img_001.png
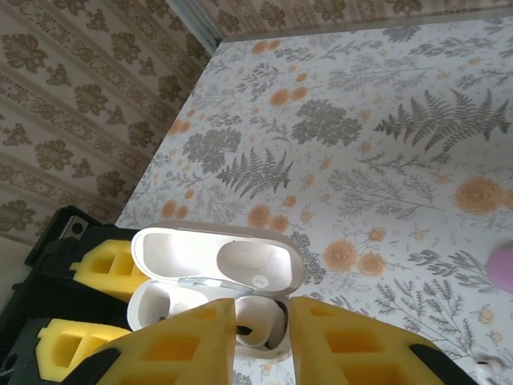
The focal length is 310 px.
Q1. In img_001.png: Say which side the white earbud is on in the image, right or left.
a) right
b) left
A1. a

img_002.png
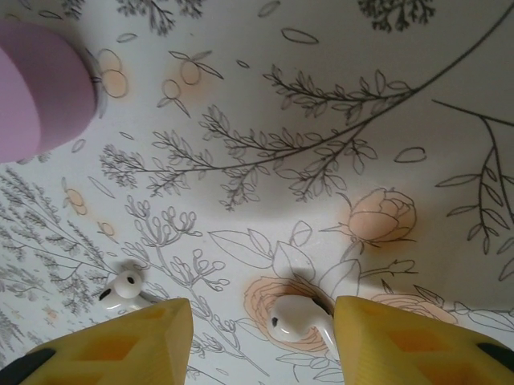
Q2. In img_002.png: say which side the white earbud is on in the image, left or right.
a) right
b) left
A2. b

